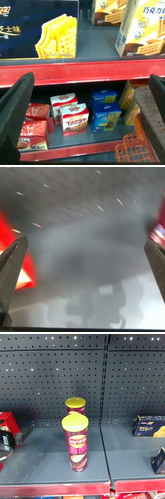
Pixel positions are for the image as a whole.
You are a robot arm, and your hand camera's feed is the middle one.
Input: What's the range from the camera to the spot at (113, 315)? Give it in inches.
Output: 9.0 in
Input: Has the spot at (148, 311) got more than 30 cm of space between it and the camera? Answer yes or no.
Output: No
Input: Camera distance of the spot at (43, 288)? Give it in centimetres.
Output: 25.7 cm
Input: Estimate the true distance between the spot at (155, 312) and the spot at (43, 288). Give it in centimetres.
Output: 18.2 cm
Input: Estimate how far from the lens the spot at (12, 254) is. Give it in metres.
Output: 0.100 m
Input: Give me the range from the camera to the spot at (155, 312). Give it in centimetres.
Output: 23.0 cm
